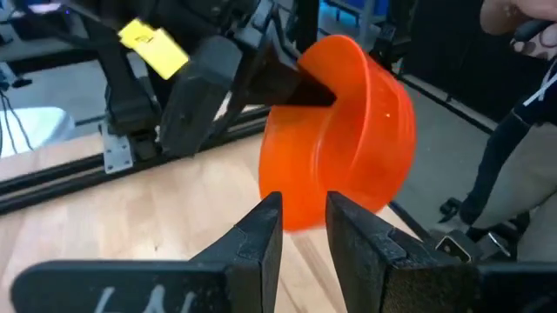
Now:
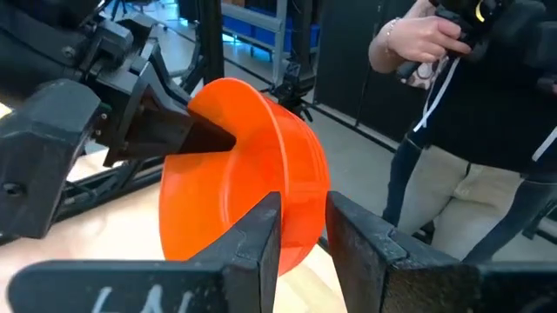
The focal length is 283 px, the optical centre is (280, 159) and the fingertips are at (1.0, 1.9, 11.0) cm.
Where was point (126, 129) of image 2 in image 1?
[250, 80]
